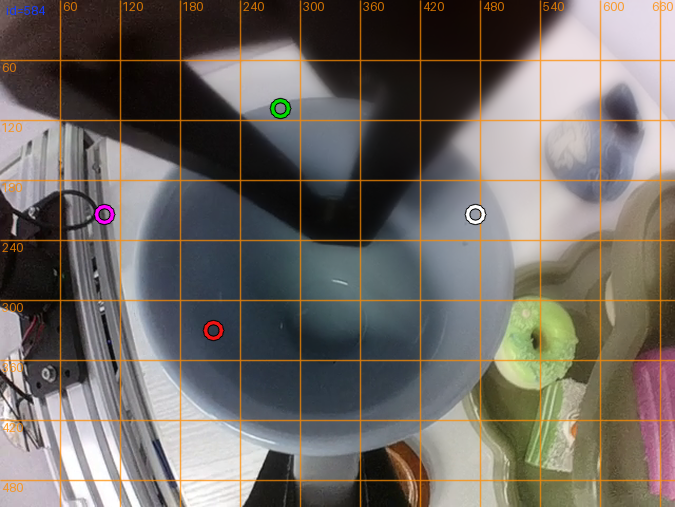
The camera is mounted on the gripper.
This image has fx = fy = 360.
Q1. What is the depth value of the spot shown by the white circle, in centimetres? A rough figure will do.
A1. About 8 centimeters

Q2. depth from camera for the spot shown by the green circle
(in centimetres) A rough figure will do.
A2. About 9 centimeters

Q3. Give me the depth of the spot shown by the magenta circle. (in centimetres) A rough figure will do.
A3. About 31 centimeters

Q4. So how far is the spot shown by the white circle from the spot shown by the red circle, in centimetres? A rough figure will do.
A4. About 7 centimeters

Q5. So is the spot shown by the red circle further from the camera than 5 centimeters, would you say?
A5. Yes

